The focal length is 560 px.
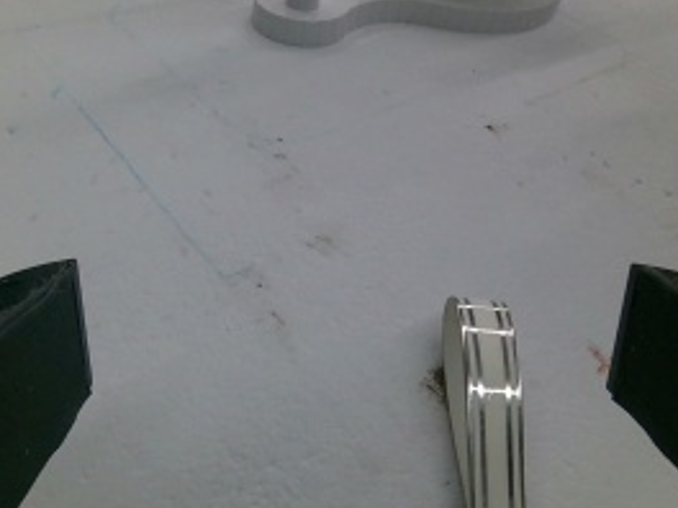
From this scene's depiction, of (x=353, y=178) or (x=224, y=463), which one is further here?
(x=353, y=178)

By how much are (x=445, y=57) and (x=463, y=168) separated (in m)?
0.107

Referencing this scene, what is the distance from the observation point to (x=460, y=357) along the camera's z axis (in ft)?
0.569

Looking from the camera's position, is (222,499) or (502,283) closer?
(222,499)

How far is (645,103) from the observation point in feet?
1.106

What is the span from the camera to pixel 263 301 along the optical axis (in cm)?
19.7

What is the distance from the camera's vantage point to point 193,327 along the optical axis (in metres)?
0.185

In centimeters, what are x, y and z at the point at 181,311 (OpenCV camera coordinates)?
(-5.5, 2.0, 18.9)

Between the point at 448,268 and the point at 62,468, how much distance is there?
0.150 m

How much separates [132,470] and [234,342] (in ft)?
0.167

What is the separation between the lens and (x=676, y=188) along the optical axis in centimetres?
28.3

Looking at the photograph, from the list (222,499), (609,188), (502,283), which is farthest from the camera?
(609,188)

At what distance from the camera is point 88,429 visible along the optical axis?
15.6 centimetres

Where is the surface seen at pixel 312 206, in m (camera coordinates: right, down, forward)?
(-0.012, -0.020, 0.235)

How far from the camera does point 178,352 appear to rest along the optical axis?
0.584 feet

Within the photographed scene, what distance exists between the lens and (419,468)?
16.6 centimetres

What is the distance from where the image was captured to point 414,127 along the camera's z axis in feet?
0.940

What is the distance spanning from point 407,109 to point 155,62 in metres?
0.137

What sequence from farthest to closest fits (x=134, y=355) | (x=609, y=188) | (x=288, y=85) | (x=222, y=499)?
(x=288, y=85) > (x=609, y=188) > (x=134, y=355) > (x=222, y=499)

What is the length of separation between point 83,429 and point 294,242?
0.333 ft

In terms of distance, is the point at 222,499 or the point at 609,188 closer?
the point at 222,499

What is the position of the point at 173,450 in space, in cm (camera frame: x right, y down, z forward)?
(-4.8, 5.7, 15.7)

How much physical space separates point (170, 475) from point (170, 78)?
0.680 feet
